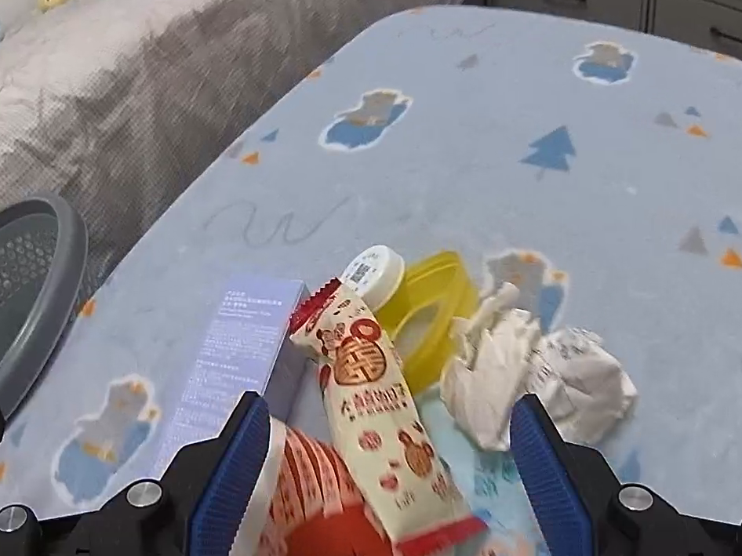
- To get to the yellow lid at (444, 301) in this view, which way must the lilac box at (248, 350) slide, left or right?
- right
- one word, left or right: which side of the red-and-cream snack wrapper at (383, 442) is the lilac box at (248, 350) on in the picture?
- left
- Imagine the robot picked up the red-and-cream snack wrapper and placed it at the lilac box at (248, 350). Would it have moved the object closer to the camera or farther from the camera?
- farther
- On screen, must the red-and-cream snack wrapper move down or up to reach the yellow lid?
- up
